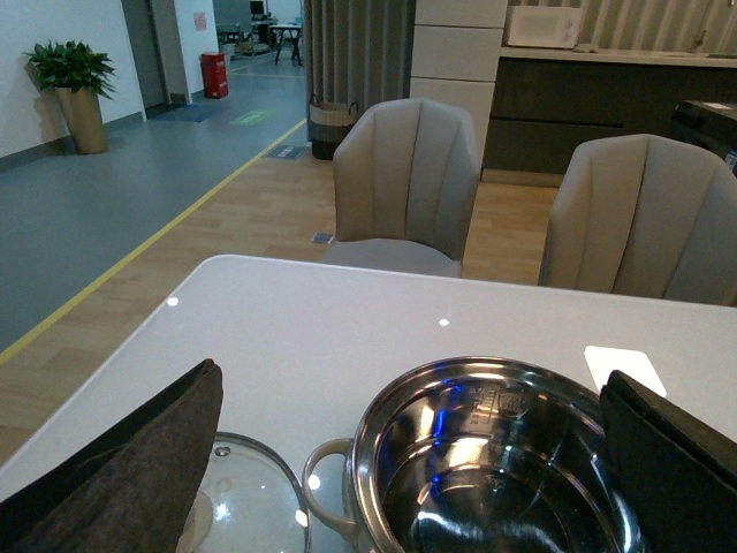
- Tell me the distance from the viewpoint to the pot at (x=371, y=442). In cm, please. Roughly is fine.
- Looks like 35 cm.
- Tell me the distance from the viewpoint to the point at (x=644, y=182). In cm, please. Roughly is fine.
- Looks like 114 cm.
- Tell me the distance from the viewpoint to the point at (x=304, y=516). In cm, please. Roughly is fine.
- Looks like 44 cm.
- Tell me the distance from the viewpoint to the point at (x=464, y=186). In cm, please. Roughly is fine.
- Looks like 139 cm.
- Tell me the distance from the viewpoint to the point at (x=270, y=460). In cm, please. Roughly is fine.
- Looks like 49 cm.
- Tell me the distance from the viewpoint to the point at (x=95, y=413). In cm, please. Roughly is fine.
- Looks like 55 cm.
